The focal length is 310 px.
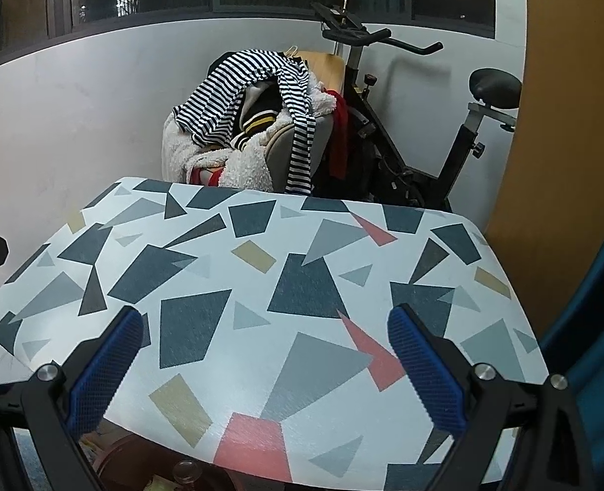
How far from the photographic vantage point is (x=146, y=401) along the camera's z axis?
301 mm

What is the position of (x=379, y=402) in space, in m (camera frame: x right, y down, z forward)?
(0.096, 0.187, 0.322)

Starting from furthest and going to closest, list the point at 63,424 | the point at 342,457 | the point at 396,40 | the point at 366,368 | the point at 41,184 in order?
the point at 396,40 > the point at 41,184 > the point at 366,368 > the point at 342,457 > the point at 63,424

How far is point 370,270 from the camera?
517 mm

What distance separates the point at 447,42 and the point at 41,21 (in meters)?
1.727

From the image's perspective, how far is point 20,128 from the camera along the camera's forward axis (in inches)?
28.53

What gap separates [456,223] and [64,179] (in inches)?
54.63

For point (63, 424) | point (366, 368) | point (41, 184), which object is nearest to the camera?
point (63, 424)

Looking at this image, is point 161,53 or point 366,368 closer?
point 366,368

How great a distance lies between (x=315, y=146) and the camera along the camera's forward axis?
0.944 metres

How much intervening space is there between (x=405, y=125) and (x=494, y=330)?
1183 mm

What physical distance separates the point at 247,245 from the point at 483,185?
1.062 m

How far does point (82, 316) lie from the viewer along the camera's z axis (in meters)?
0.384

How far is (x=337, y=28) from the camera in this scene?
3.188 feet

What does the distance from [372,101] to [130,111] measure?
3.823 feet

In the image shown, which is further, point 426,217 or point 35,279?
point 426,217

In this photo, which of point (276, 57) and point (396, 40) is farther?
point (396, 40)

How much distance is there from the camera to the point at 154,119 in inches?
43.25

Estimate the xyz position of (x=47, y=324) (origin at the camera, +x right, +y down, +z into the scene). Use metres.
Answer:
(-0.405, 0.140, 0.355)

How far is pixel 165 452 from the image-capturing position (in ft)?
1.375

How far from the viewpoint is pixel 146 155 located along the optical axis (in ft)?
3.794

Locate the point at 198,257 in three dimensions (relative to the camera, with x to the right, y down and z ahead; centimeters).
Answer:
(-18.4, 2.3, 52.6)

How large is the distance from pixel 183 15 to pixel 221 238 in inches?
44.26
